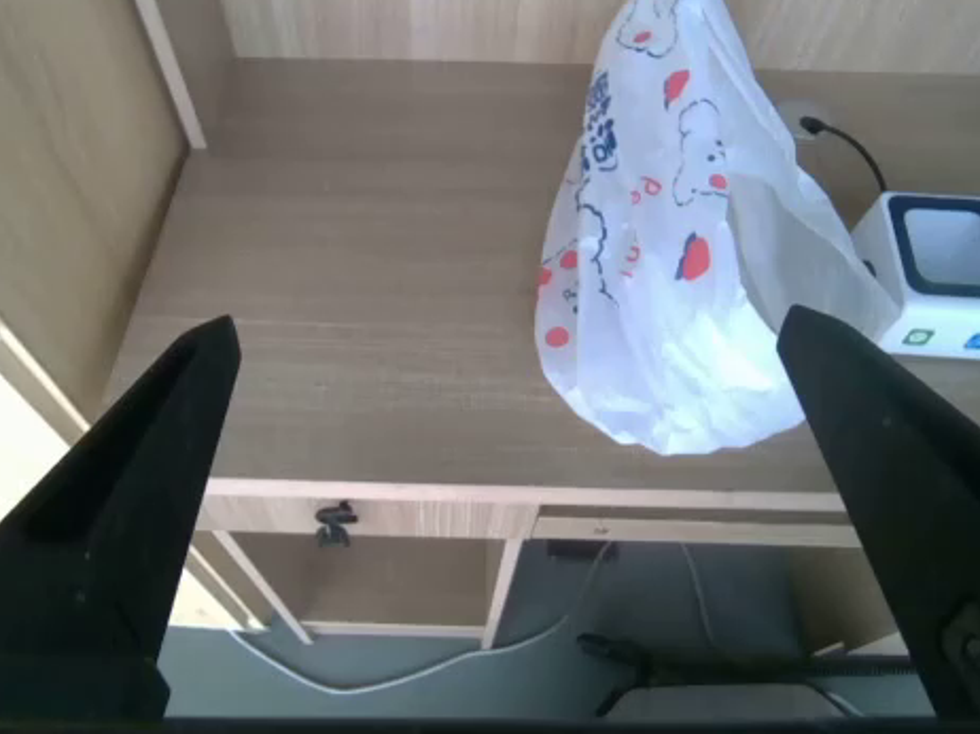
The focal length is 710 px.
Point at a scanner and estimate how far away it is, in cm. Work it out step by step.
Location: (951, 268)
Endpoints: (925, 196), (968, 360)
Apparent size = sqrt((968 - 925)^2 + (360 - 196)^2) = 170 px
Real size ≈ 12.7 cm
Distance from the camera = focal length * real size / apparent size = 710 * 12.7 / 170 = 53.0 cm
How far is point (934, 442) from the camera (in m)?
0.088
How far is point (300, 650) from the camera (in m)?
1.084
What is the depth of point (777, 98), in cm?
70.3
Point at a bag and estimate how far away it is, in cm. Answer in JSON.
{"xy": [675, 247], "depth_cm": 42.7}
